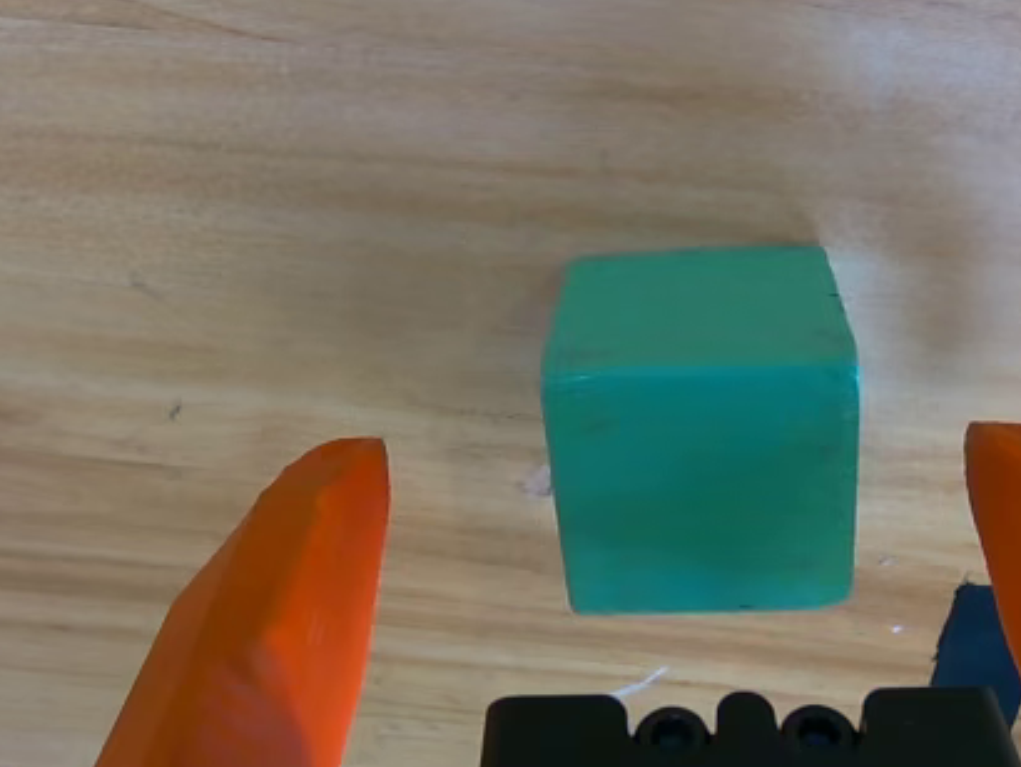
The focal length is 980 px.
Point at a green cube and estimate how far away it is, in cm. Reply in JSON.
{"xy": [701, 367], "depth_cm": 12.2}
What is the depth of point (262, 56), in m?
0.144
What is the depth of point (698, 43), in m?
0.140
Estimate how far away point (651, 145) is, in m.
0.148
